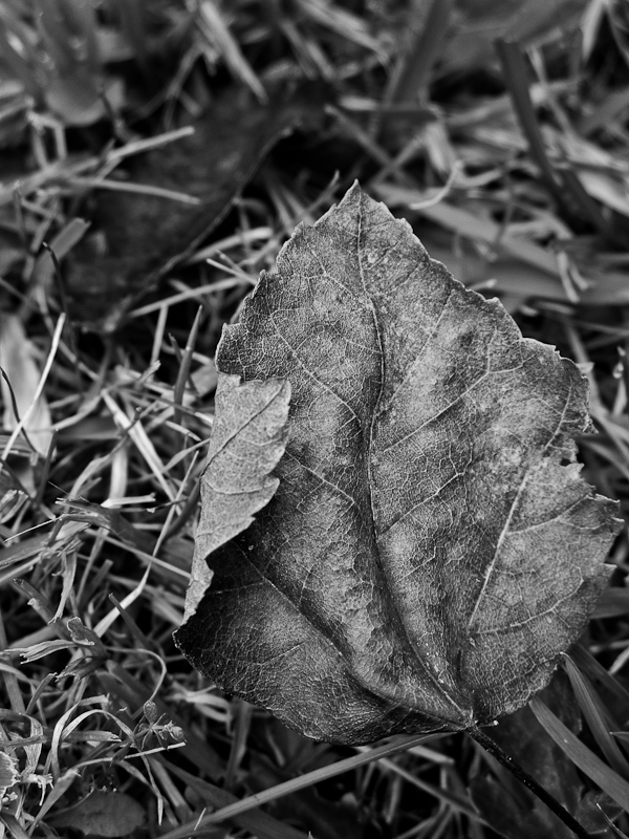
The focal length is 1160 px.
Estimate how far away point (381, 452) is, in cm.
15.0
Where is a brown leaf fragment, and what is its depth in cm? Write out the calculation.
Position in the image: (403, 499)
Endpoints: (382, 206), (403, 730)
Apparent size = √((403 − 382)² + (730 − 206)²) = 524 px
Physical size ≈ 6.8 cm
Distance = focal length × physical size ÷ apparent size = 1160 × 6.8 ÷ 524 = 15.1 cm
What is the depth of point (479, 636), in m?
0.150
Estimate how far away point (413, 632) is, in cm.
14.7
